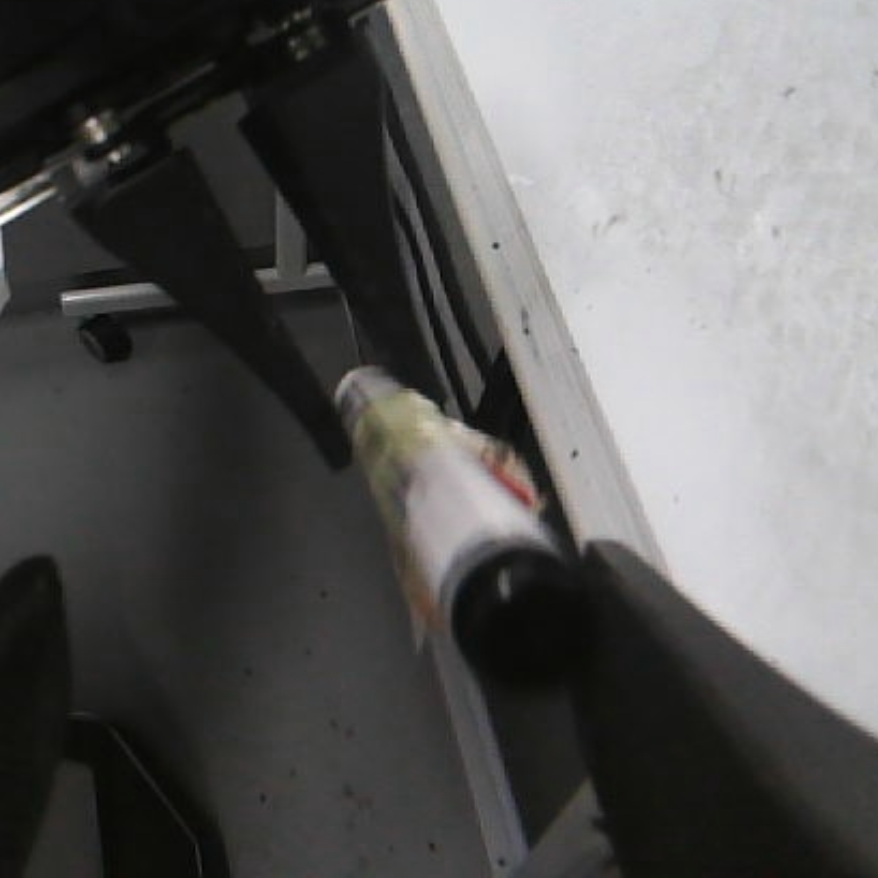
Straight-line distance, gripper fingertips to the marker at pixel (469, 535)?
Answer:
My estimate: 0.8 inches.
